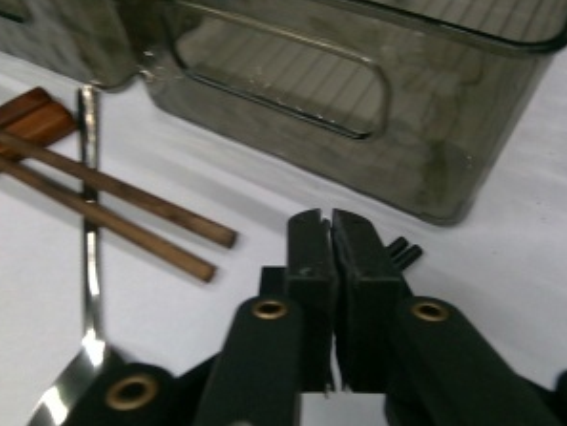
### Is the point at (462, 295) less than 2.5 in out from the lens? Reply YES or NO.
NO

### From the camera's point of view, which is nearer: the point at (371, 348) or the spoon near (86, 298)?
point at (371, 348)

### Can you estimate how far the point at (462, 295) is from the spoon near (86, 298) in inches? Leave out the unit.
5.1

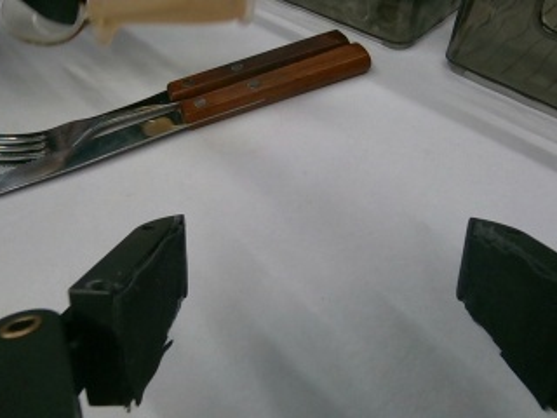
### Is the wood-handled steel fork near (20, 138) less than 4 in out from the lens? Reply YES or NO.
NO

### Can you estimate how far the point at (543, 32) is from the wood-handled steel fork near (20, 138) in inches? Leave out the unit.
9.4

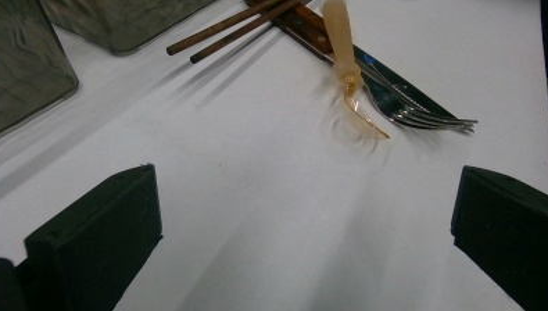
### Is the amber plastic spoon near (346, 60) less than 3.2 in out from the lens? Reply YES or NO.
NO

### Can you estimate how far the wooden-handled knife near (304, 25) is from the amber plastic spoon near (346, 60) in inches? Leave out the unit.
2.2

